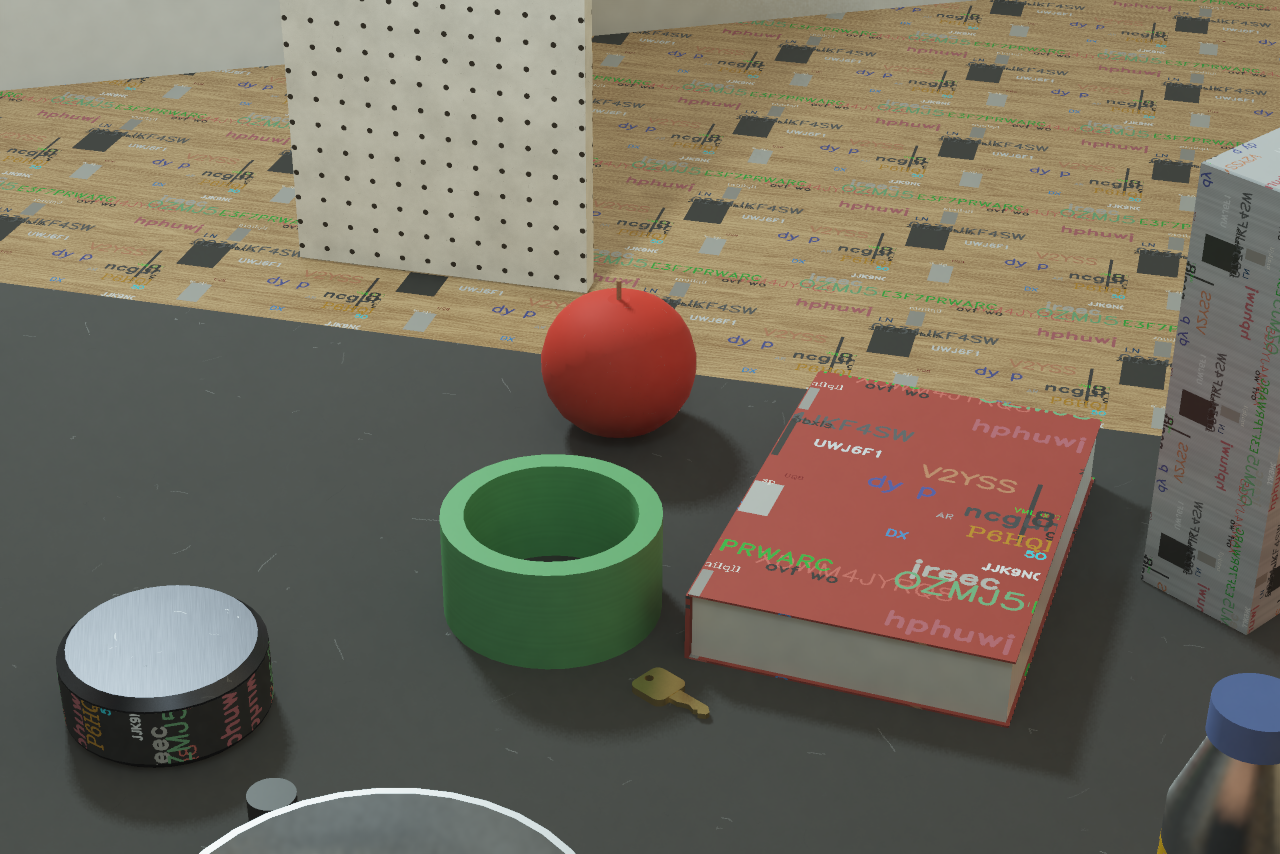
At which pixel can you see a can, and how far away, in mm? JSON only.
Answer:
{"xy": [165, 676], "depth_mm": 886}

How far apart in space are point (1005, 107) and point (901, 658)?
300.4cm

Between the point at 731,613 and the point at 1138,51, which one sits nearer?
the point at 731,613

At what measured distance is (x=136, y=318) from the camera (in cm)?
122.0

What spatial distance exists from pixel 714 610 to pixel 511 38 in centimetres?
218.7

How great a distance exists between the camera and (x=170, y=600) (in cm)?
93.1

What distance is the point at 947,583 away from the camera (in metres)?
0.947

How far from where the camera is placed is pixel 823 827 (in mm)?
863

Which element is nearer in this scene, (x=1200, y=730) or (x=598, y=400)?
(x=1200, y=730)

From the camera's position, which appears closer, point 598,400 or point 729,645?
point 729,645

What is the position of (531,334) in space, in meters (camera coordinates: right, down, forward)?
(-0.150, -0.128, 3.102)

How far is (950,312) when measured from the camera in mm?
3165

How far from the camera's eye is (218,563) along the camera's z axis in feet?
3.335

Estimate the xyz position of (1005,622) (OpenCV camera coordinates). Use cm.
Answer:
(15.1, 8.1, 92.3)

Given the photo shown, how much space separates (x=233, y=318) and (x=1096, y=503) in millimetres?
475

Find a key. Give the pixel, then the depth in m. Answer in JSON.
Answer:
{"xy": [667, 691], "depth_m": 0.931}

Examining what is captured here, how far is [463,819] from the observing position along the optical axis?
2.618 ft

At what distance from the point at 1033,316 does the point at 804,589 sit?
2.277 metres

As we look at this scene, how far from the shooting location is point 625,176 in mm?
3558
